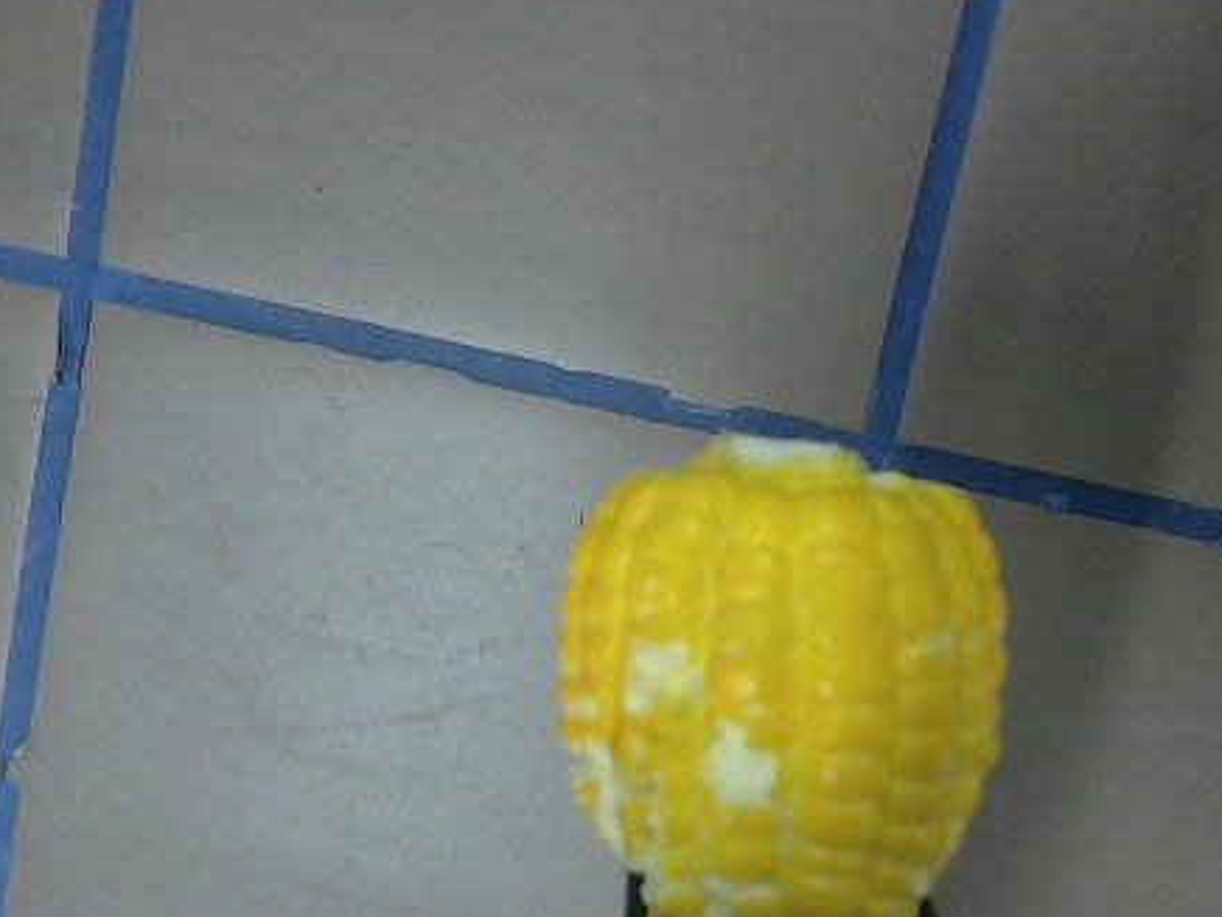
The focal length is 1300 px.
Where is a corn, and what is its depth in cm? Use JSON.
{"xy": [780, 623], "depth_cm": 12.5}
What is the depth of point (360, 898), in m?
0.403
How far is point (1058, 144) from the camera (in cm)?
35.8
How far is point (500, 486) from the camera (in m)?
0.381
